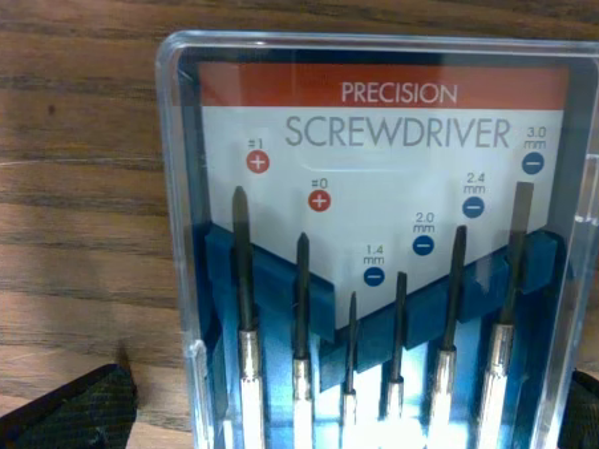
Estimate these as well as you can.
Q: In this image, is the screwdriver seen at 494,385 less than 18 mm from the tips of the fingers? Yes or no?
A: No.
